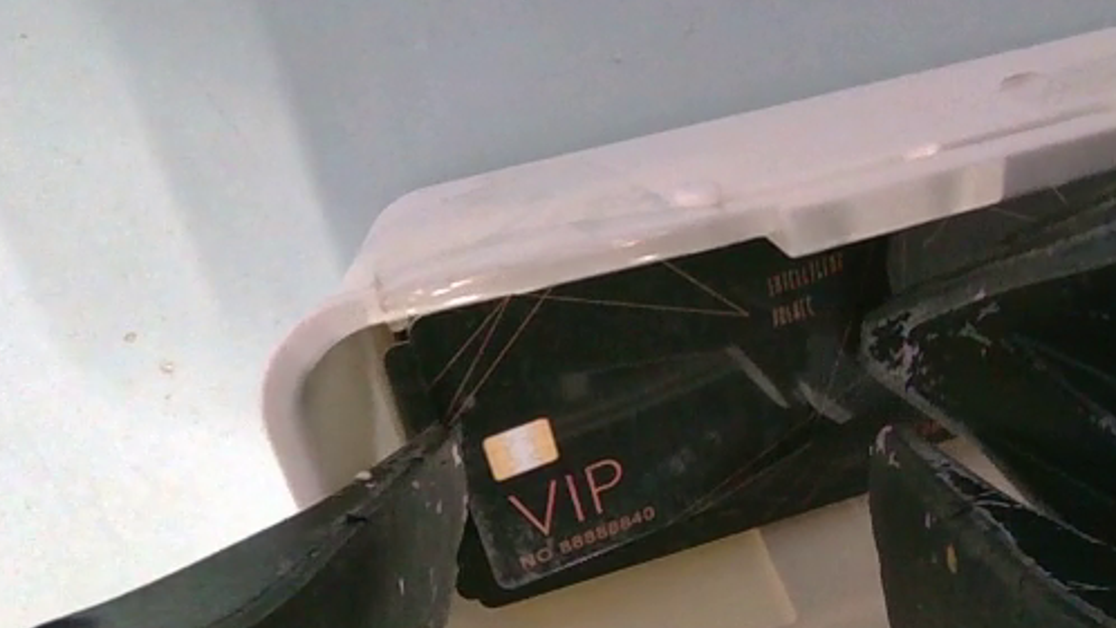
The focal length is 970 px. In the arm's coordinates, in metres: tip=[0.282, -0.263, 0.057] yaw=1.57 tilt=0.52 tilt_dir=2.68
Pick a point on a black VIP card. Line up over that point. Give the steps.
Black VIP card: at (610, 429)
Where the gripper would land: (631, 394)
Error right in the image ≈ -0.004 m
Error up in the image ≈ -0.006 m
Image right, in the arm's axes = (cos(yaw), sin(yaw)) = (cos(1.57), sin(1.57)) = (0.001, 1.000)
Image up, in the arm's axes = (-sin(yaw), cos(yaw)) = (-1.000, 0.001)
Move = error right · image right + error up · image up = -0.004 · (0.001, 1.000) + (-0.006) · (-1.000, 0.001) = (0.006, -0.004) m
Goal = tip + move = (0.282, -0.263) + (0.006, -0.004) = (0.288, -0.267) m
Length of the move = √(0.006² + (-0.004)²) = 0.007 m
Already lined up (within 0.02 m)? 0.007 < 0.02, so yes
